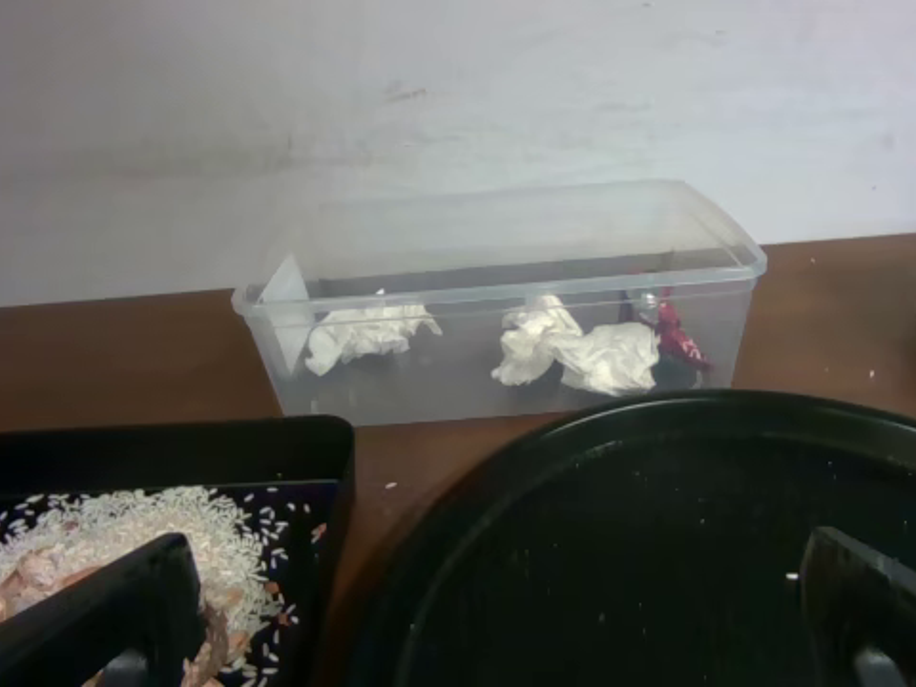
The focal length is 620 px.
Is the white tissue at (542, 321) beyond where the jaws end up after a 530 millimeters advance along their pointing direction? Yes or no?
no

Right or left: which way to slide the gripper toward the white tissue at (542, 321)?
right

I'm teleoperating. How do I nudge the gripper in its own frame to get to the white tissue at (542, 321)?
right 23 millimeters; down 73 millimeters; forward 255 millimeters

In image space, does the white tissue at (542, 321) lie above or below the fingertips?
above

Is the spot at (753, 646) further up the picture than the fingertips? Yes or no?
no

